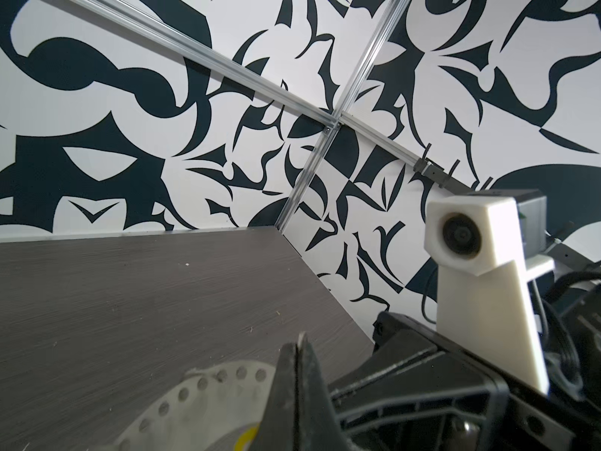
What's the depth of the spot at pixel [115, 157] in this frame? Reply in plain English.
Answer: Measured from the camera, the spot at pixel [115, 157] is 0.502 metres away.
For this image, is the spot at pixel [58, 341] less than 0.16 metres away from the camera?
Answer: no
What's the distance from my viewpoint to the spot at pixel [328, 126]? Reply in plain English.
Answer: From where the picture was taken, the spot at pixel [328, 126] is about 0.832 metres away.
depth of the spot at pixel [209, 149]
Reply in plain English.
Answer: From the viewpoint of this photo, the spot at pixel [209, 149] is 0.630 metres away.
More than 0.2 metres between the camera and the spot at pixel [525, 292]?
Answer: no
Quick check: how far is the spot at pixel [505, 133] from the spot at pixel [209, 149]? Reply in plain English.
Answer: The spot at pixel [505, 133] and the spot at pixel [209, 149] sit about 0.709 metres from each other.
